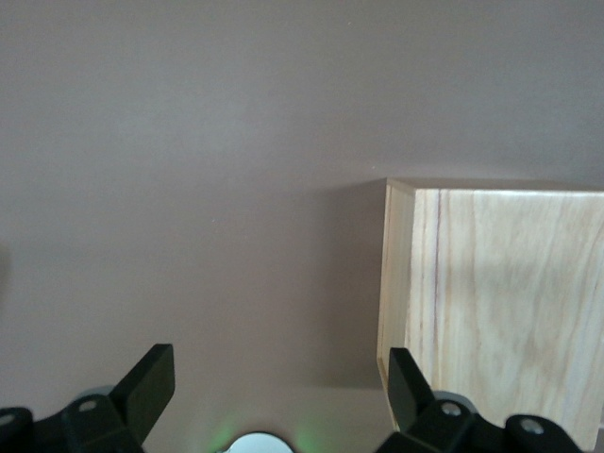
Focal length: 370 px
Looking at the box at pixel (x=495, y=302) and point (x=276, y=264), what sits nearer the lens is the box at pixel (x=495, y=302).
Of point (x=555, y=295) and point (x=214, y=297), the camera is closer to point (x=555, y=295).
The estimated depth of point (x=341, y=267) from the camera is 67.0 cm.
